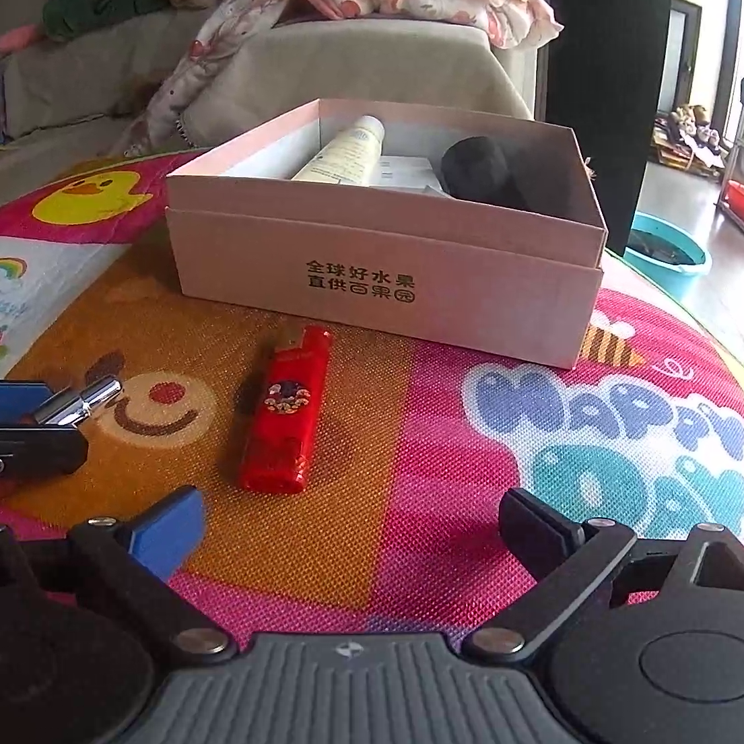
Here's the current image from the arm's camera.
1. In top-left-origin pixel coordinates, would checking whether the y of the red lighter is below the y of the cream tube numerically return true?
no
2. If the camera's far clipping plane were pulled steadily inward, which of the cream tube or the red lighter would get clipped first?
the cream tube
